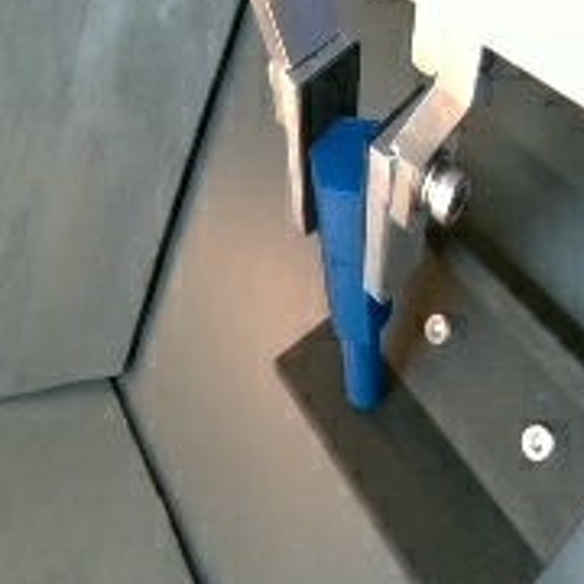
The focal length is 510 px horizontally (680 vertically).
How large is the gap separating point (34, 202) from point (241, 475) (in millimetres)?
202

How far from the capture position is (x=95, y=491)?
361 mm

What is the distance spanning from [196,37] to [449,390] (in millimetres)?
220

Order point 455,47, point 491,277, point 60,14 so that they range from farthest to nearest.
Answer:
point 60,14 → point 491,277 → point 455,47

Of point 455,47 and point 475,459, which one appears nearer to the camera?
point 455,47

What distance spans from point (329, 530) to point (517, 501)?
0.10 meters

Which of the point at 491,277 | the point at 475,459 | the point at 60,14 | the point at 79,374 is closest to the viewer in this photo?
the point at 491,277

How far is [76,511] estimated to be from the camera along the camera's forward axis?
1.168ft

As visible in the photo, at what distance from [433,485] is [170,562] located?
20.5 centimetres

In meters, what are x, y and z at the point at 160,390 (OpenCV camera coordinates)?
(-0.093, 0.053, 0.365)

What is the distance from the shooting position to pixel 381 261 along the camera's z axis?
4.90 inches

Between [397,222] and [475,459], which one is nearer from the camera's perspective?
[397,222]

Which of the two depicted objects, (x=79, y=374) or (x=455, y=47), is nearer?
(x=455, y=47)

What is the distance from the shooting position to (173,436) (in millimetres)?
351

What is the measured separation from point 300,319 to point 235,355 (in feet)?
0.18

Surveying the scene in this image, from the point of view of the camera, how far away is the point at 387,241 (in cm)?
12.1

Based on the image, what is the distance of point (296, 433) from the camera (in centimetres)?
26.9

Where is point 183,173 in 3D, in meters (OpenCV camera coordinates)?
(-0.070, -0.057, 0.341)

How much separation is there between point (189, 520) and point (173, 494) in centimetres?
2.2

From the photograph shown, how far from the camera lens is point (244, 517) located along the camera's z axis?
0.30m

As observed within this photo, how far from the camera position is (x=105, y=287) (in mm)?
370

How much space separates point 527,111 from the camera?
0.19 metres

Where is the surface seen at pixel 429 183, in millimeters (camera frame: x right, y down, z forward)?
(30, -18, 109)
